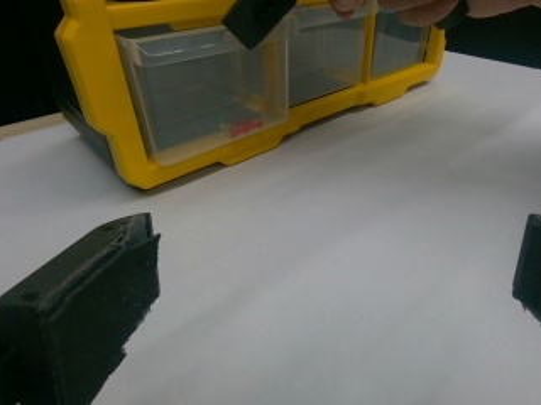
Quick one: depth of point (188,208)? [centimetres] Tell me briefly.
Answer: Point (188,208) lies at roughly 25.8 cm from the camera.
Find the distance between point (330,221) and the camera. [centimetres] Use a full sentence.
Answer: Relative to the camera, point (330,221) sits at a depth of 24.0 cm.
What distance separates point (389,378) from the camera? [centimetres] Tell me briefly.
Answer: Measured from the camera, point (389,378) is 15.4 cm away.
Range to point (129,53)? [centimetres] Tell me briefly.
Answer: The distance between the lens and point (129,53) is 20.9 cm.
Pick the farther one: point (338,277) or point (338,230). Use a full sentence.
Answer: Of point (338,277) and point (338,230), the one sitting further away is point (338,230).
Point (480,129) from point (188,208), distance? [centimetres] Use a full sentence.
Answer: Point (188,208) lies at a distance from point (480,129) of about 28.2 cm.
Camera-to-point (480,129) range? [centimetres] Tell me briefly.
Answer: The camera's distance to point (480,129) comes out to 33.8 cm.
